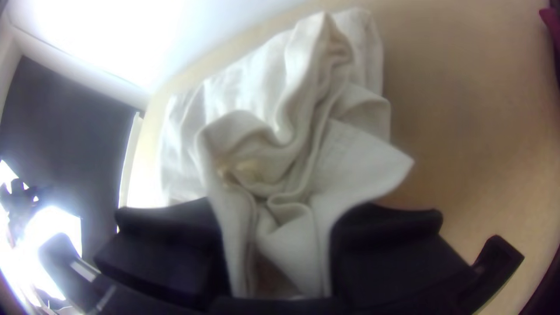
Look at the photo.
Q1. Point x=215, y=27 — depth in centimeters?
A1. Around 44 cm

Q2. What's the range from the camera to point x=238, y=36 in centimeters?
A2. Around 32 cm

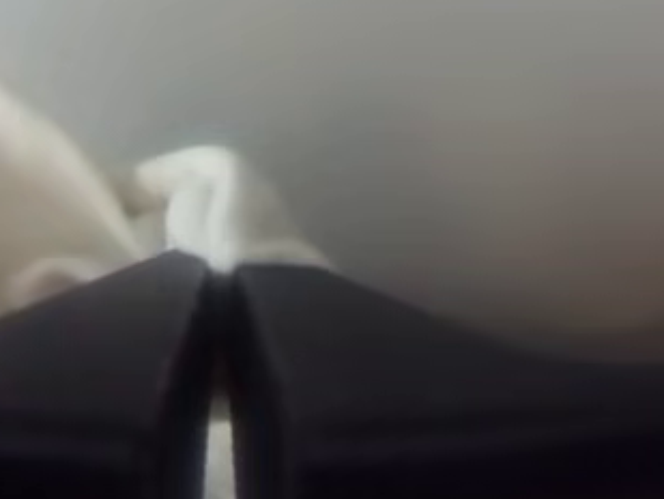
Q3. Point x=200, y=9 — depth in centimeters?
A3. Around 46 cm

Q4. What's the range from the camera to point x=385, y=325 in centimeters?
A4. Around 7 cm

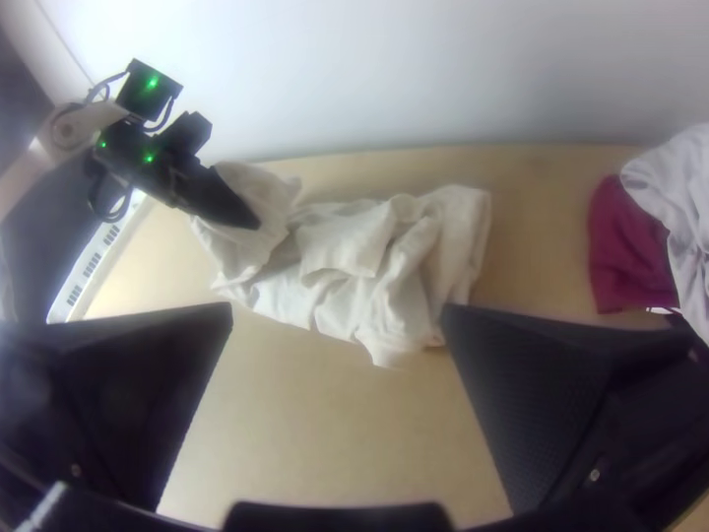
Q5. Point x=372, y=216 — depth in centimeters?
A5. Around 38 cm

Q6. What's the range from the camera to point x=376, y=40 in centimeters?
A6. Around 48 cm

